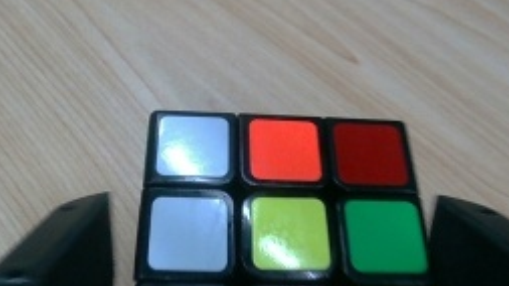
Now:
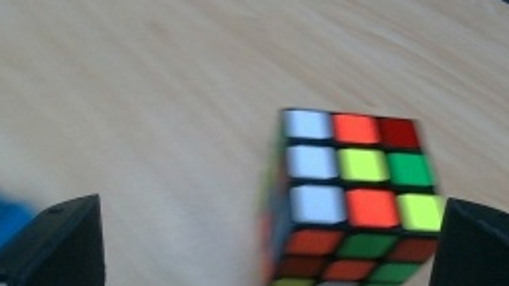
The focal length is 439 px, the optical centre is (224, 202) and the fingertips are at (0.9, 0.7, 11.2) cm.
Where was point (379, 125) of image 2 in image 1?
[327, 140]
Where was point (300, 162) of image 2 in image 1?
[164, 232]
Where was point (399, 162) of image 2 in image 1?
[357, 221]
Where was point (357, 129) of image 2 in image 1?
[284, 151]
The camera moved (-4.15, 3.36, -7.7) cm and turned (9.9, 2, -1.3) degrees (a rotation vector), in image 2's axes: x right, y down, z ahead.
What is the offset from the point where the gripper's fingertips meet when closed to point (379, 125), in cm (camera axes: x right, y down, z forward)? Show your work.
In image 1: (327, 140)
Lens distortion: small
With the camera's turn undone = (327, 140) rotated by (-9.9, -2, 1.3) degrees = (311, 219)
Shift in y = 219 - 125 = 94 px
Pixels from centre = 219 - 202 = 17 px
Depth = (focal length × move down - pixels from centre × move ahead) / shift = (439 × 3.36 - 17 × (-7.7)) / 94 = (1475.04 - (-130.9)) / 94 = 1605.94 / 94 = 17.1 cm
Right of the camera = (x - centre x) × depth / focal length = (379 - 224) × 17.1 / 439 = 6.0 cm
Down from the camera = (y - centre y) × depth / focal length = (125 - 202) × 17.1 / 439 = -3.0 cm
Offset = (right, down, depth) - fingertips = (6.0, -3.0, 17.1) - (0.9, 0.7, 11.2) = (5.1, -3.7, 5.9) cm
Is that point where the fingertips would close? no
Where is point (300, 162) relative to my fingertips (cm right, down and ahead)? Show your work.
In image 1: (164, 232)
Lens distortion: small
With the camera's turn undone = (164, 232) rotated by (-9.9, -2, 1.3) degrees = (145, 309)
Shift in x = 145 - 300 = -155 px
Pixels from centre = 145 - 224 = -79 px
Depth = (focal length × move right - pixels from centre × move ahead) / shift = (439 × (-4.15) - (-79) × (-7.7)) / (-155) = (-1821.85 - 608.3) / (-155) = -2430.15 / (-155) = 15.7 cm
Right of the camera = (x - centre x) × depth / focal length = (300 - 224) × 15.7 / 439 = 2.7 cm
Down from the camera = (y - centre y) × depth / focal length = (162 - 202) × 15.7 / 439 = -1.4 cm
Offset = (right, down, depth) - fingertips = (2.7, -1.4, 15.7) - (0.9, 0.7, 11.2) = (1.8, -2.1, 4.5) cm
Is that point where the fingertips would close? no
